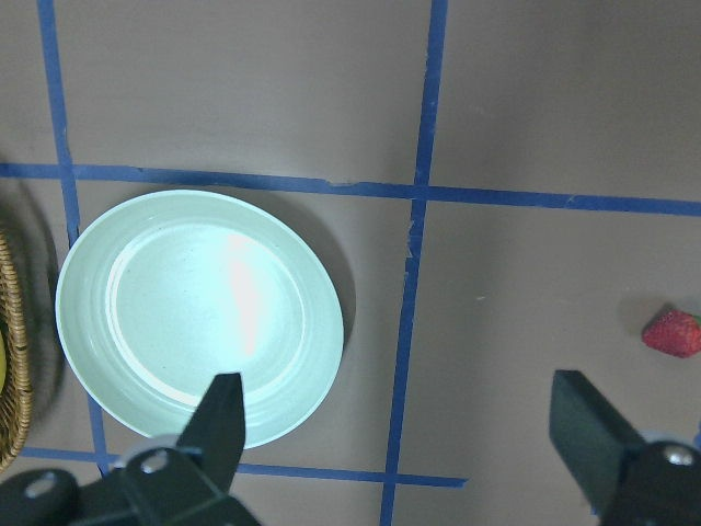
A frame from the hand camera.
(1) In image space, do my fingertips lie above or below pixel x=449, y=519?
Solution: above
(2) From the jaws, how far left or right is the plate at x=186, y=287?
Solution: 138 mm left
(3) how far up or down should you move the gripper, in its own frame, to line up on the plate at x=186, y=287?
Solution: 21 mm down
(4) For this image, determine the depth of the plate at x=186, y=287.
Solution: 361 mm
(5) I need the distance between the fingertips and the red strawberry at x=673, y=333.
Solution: 272 mm
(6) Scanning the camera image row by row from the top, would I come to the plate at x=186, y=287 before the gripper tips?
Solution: yes
